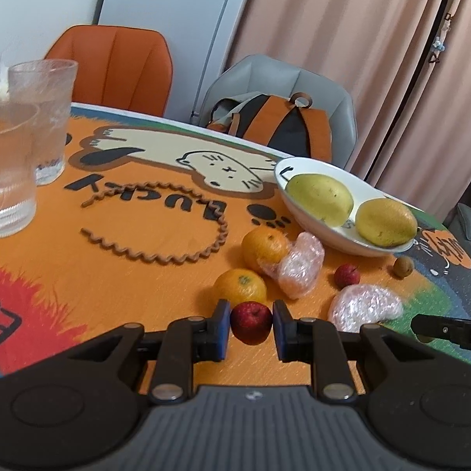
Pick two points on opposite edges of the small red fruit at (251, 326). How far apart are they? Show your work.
Real span: about 2.0 cm
Opposite edges: (251, 301), (251, 345)
Apparent span = 345 - 301 = 44 px
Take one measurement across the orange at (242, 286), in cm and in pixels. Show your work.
Real span: about 4.1 cm
Opposite edges: (208, 291), (265, 284)
Apparent span = sqrt((265 - 208)^2 + (291 - 284)^2) = 57 px
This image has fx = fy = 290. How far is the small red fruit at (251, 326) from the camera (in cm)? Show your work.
Depth = focal length * real span / apparent span = 290 * 2.0 / 44 = 13.2 cm
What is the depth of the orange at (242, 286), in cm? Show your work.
Depth = focal length * real span / apparent span = 290 * 4.1 / 57 = 20.9 cm
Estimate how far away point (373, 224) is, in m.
0.332
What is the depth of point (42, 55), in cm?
60.7
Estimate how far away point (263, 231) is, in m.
0.252
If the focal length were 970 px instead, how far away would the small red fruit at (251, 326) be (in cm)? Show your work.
Depth = focal length * real span / apparent span = 970 * 2.0 / 44 = 44.1 cm
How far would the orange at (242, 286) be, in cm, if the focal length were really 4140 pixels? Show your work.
Depth = focal length * real span / apparent span = 4140 * 4.1 / 57 = 297.8 cm
